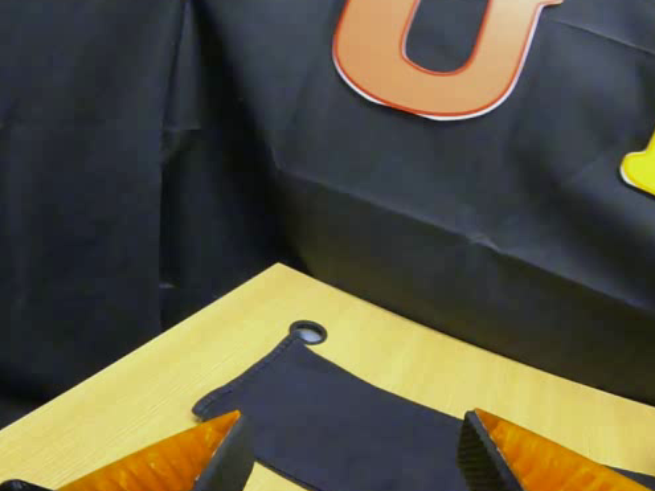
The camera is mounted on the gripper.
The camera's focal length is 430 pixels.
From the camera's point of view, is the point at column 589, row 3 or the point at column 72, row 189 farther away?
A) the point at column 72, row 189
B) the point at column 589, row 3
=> A
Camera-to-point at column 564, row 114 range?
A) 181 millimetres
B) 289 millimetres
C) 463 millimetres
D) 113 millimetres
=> C
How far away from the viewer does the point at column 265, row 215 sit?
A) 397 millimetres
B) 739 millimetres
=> B
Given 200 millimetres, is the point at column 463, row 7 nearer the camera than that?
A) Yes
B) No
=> B
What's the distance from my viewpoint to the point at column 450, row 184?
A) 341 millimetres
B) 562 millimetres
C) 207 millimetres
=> B
